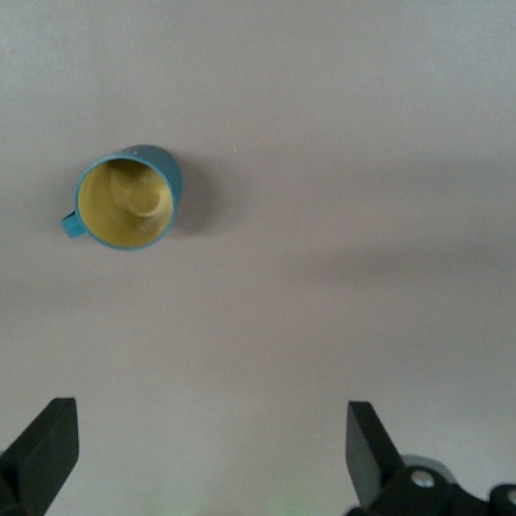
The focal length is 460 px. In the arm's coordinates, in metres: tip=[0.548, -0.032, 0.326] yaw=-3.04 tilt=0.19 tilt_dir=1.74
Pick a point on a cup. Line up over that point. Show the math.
Cup: at (129, 192)
Where the gripper would land: (228, 208)
Gap right in the picture ~ -0.102 m
Gap up in the picture ~ 0.018 m
Picture right, in the arm's axes = (cos(yaw), sin(yaw)) = (cos(-3.04), sin(-3.04)) = (-0.995, -0.101)
Picture up, in the arm's axes = (-sin(yaw), cos(yaw)) = (0.101, -0.995)
Move = gap right * picture right + gap up * picture up = -0.102 * (-0.995, -0.101) + 0.018 * (0.101, -0.995) = (0.103, -0.008) m
New position = tip + move = (0.548, -0.032) + (0.103, -0.008) = (0.651, -0.040) m
Distance to move = sqrt(0.103**2 + (-0.008)**2) = 0.103 m
Lined up before the move (within 0.02 m)? 0.103 >= 0.02, so no
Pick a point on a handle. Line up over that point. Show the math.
Handle: at (71, 224)
Where the gripper would land: (228, 208)
Gap right in the picture ~ -0.138 m
Gap up in the picture ~ 0.004 m
Picture right, in the arm's axes = (cos(yaw), sin(yaw)) = (cos(-3.04), sin(-3.04)) = (-0.995, -0.101)
Picture up, in the arm's axes = (-sin(yaw), cos(yaw)) = (0.101, -0.995)
Move = gap right * picture right + gap up * picture up = -0.138 * (-0.995, -0.101) + 0.004 * (0.101, -0.995) = (0.138, 0.010) m
New position = tip + move = (0.548, -0.032) + (0.138, 0.010) = (0.686, -0.022) m
Distance to move = sqrt(0.138**2 + 0.010**2) = 0.138 m
Lined up before the move (within 0.02 m)? 0.138 >= 0.02, so no
